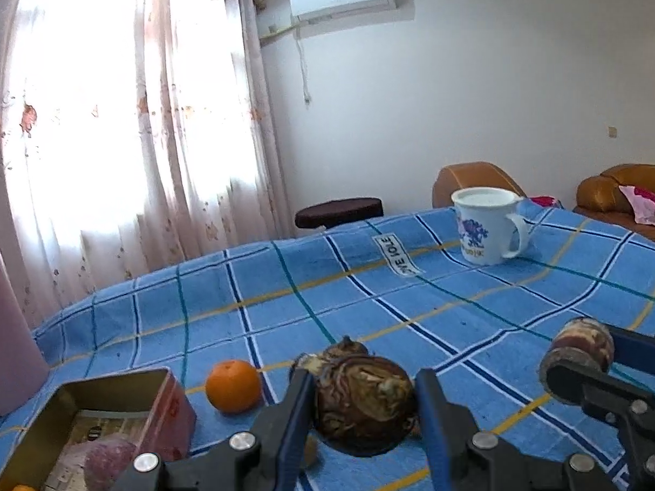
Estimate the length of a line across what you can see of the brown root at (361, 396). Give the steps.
Actual size ≈ 3.5 cm
Endpoints: (314, 412), (411, 380)
Apparent size = √((411 - 314)² + (412 - 380)²) = 102 px
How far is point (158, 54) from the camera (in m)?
1.033
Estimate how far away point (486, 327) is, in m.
0.296
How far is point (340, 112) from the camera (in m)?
2.291
